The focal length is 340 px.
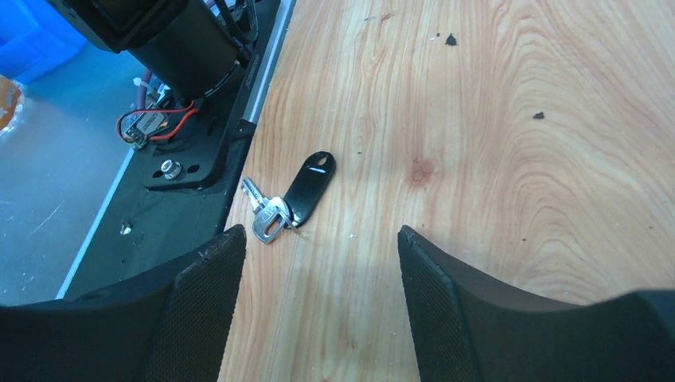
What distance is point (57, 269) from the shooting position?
0.824 feet

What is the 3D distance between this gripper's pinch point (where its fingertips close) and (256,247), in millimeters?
53

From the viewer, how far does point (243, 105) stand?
247mm

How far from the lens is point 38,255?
0.27 metres

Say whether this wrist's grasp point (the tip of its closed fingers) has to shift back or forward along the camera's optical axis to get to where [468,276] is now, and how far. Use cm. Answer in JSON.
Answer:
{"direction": "back", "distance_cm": 6.0}

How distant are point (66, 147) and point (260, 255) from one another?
0.31m

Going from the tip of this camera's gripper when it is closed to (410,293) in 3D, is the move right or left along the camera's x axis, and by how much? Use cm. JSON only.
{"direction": "right", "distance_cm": 3.3}

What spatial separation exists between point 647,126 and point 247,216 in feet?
0.62

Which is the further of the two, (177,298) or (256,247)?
(256,247)

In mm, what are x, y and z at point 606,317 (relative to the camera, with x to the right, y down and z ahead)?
(31, 15, 39)

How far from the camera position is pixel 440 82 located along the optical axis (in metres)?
0.19

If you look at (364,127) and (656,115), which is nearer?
(656,115)

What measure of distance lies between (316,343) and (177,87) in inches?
8.02

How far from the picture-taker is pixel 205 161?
0.743 feet

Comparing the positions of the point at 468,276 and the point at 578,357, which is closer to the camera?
the point at 578,357

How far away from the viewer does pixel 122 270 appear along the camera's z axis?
0.22 meters

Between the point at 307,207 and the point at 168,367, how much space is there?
0.11 meters

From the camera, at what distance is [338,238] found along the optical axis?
0.17m

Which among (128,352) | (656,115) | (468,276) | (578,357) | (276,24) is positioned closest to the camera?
(578,357)

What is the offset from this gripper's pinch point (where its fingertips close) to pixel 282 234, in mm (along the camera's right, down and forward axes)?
(-22, 5, 34)

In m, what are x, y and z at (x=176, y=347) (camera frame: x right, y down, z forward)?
(-0.039, 0.039, 0.083)

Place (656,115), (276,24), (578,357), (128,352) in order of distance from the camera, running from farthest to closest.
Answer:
1. (276,24)
2. (656,115)
3. (128,352)
4. (578,357)

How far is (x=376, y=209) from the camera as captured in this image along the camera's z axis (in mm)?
166

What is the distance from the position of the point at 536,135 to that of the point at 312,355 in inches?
5.35

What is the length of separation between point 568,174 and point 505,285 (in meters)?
0.08

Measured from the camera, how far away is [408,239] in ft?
0.41

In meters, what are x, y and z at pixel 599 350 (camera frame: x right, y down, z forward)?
(0.032, 0.019, 0.040)
